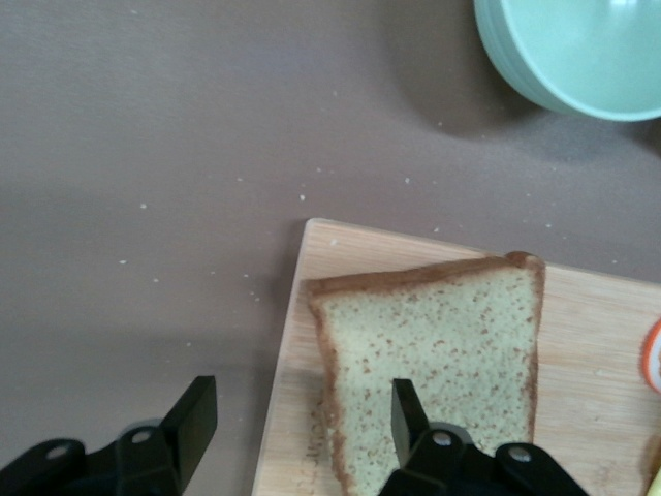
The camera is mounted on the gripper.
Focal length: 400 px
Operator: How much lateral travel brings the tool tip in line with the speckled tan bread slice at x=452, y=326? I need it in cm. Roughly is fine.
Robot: right 7 centimeters
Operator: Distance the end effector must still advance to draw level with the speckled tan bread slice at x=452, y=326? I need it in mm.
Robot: about 31 millimeters
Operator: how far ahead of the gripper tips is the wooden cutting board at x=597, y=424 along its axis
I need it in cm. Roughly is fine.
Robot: about 7 centimeters
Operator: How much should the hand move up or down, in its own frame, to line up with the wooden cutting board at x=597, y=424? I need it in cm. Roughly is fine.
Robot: down 5 centimeters
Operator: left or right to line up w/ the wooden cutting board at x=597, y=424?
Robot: right
